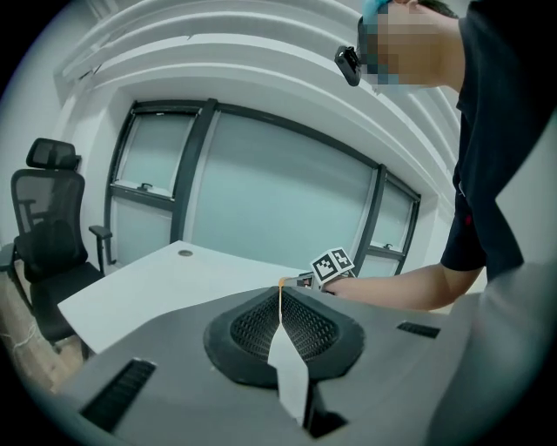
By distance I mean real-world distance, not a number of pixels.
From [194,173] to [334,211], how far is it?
1263mm

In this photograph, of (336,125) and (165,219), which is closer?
(336,125)

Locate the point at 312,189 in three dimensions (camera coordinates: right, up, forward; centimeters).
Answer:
(28.5, 28.3, 110.6)

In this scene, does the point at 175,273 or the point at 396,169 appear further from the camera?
the point at 396,169

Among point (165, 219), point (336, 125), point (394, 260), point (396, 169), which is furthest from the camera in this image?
point (394, 260)

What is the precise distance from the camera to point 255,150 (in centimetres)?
98.4

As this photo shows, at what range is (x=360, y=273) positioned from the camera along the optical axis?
1.349 metres

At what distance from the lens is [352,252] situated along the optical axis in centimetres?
126.8

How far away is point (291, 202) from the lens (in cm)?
109.6

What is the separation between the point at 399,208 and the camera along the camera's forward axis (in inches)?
52.03

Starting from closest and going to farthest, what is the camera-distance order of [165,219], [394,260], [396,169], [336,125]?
[336,125]
[165,219]
[396,169]
[394,260]

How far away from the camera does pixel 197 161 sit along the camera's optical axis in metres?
0.911

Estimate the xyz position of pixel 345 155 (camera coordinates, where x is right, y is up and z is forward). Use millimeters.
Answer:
(633, 640, 1108)

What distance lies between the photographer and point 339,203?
1.170 m

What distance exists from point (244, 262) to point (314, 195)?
2.669 feet

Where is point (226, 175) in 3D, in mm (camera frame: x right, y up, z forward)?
(-422, 373, 980)

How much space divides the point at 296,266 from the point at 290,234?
32.5 cm

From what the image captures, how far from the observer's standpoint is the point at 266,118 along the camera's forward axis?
91.4 cm

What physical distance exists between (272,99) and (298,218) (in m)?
0.945

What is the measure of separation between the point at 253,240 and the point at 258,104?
110.5 centimetres

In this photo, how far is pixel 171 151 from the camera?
2.780ft

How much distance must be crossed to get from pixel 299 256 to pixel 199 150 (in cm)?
125.2

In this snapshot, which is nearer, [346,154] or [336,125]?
[336,125]
